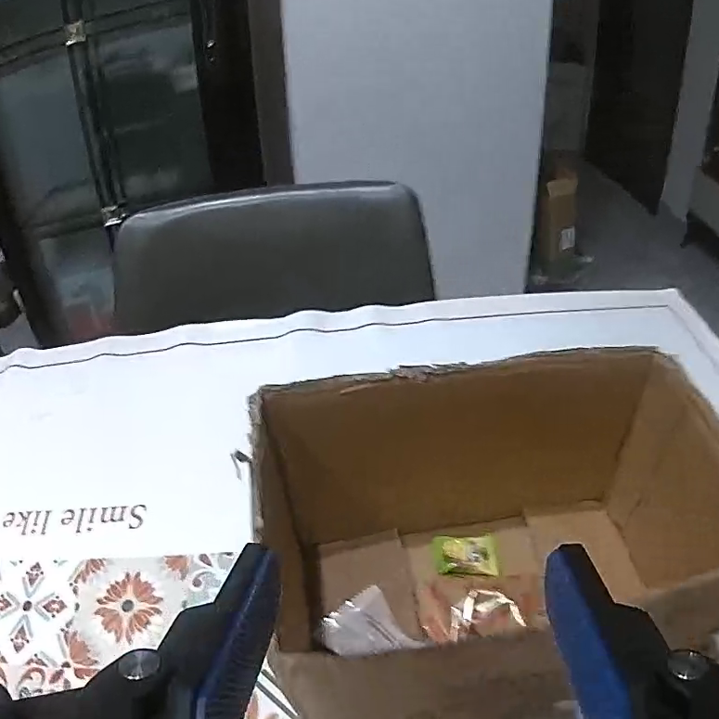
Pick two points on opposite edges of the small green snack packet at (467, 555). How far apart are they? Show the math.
True size ≈ 4.4 cm
Endpoints: (433, 557), (497, 555)
Size in the image = √((497 − 433)² + (557 − 555)²) = 64 px
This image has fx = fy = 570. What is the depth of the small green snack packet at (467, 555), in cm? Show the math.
Distance = focal length × true size / size in the image = 570 × 4.4 / 64 = 39.2 cm
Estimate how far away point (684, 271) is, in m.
2.186
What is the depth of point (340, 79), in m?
1.092
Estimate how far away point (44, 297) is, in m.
1.391
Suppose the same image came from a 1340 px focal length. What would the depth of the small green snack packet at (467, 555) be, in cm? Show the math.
Distance = focal length × true size / size in the image = 1340 × 4.4 / 64 = 92.1 cm
